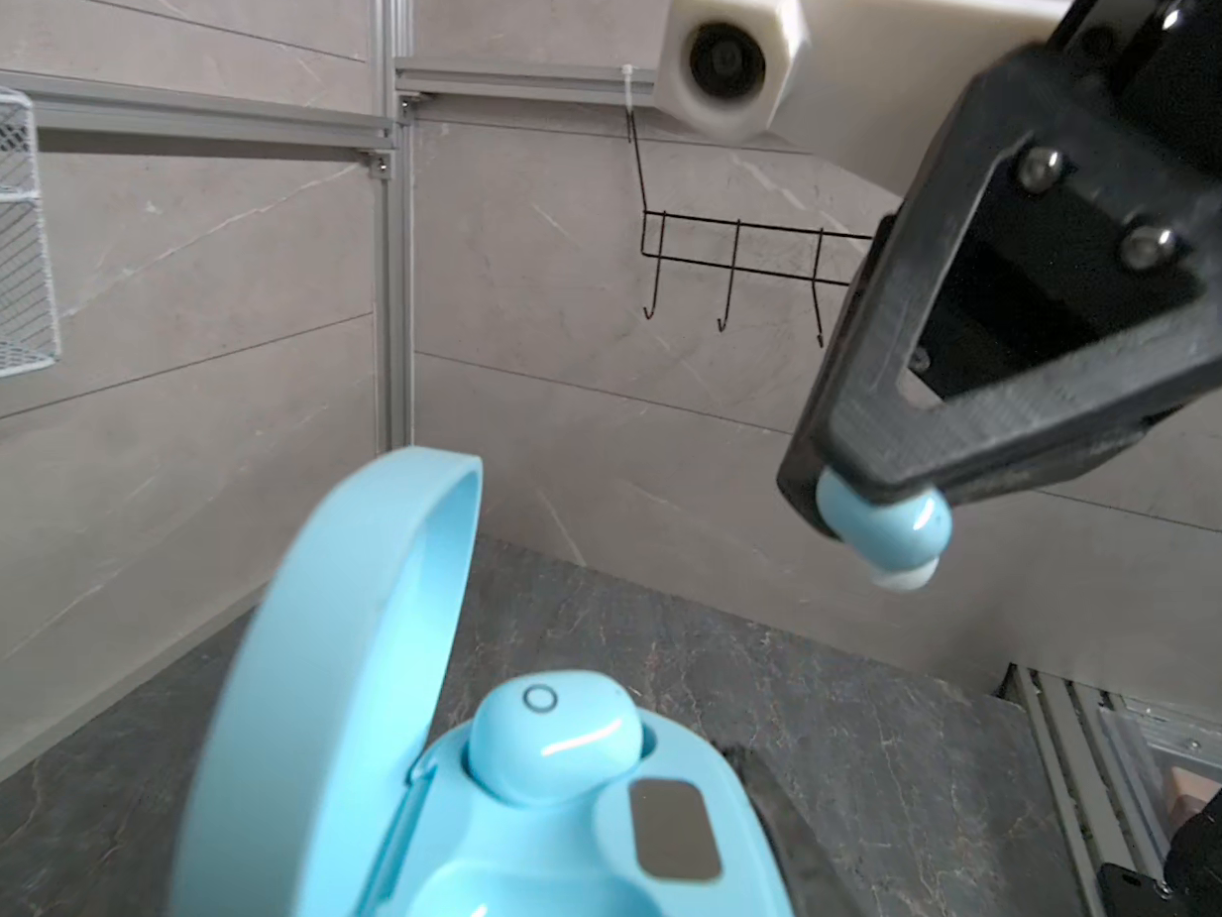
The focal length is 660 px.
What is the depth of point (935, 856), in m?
0.472
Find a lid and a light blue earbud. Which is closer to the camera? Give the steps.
Lid: at (321, 717), depth ≈ 5.3 cm
Light blue earbud: at (559, 725), depth ≈ 7.9 cm
Comparison: 5.3 < 7.9
Answer: lid
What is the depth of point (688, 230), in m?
0.667
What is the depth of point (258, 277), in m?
0.631
